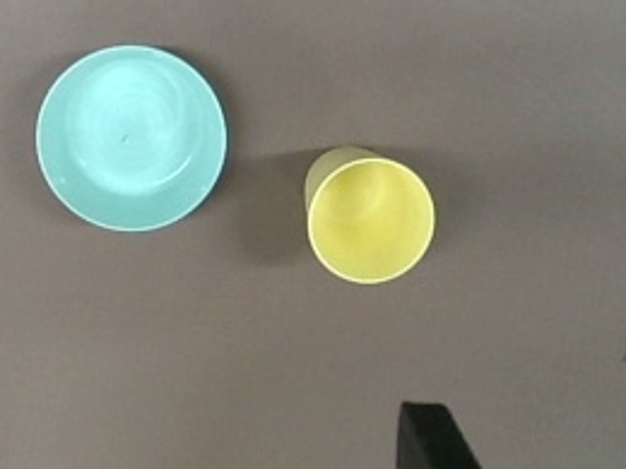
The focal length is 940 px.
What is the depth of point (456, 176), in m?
0.639
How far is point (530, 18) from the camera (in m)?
0.620
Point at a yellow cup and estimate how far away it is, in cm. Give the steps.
Position in the image: (369, 210)
Opposite edges: (306, 216), (434, 216)
Apparent size = 434 - 306 = 128 px
True size ≈ 8.4 cm
Depth = focal length × true size / apparent size = 940 × 8.4 / 128 = 61.7 cm
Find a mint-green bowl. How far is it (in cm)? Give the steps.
Position in the image: (131, 138)
Opposite edges: (37, 139), (227, 139)
Apparent size = 227 - 37 = 190 px
True size ≈ 12.5 cm
Depth = focal length × true size / apparent size = 940 × 12.5 / 190 = 61.8 cm
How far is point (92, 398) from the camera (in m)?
0.664
